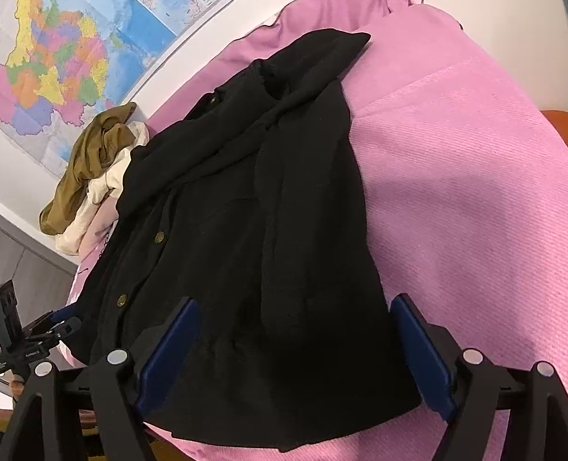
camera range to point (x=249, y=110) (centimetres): 25
